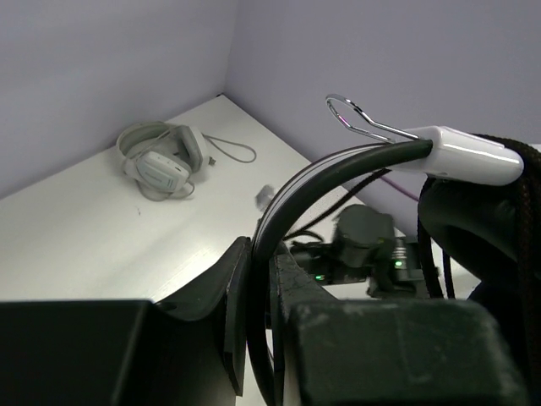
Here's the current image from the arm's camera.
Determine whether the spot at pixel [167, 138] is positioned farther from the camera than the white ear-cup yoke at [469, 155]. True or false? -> true
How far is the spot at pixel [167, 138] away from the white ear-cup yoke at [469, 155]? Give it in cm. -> about 78.4 centimetres
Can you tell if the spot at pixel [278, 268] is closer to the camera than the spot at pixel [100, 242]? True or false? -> true
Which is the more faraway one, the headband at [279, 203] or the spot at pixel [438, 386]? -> the headband at [279, 203]
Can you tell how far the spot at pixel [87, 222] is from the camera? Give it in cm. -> about 66.4 centimetres
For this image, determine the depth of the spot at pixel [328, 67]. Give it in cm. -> about 77.5 centimetres
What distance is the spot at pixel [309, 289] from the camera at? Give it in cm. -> about 8.7 centimetres
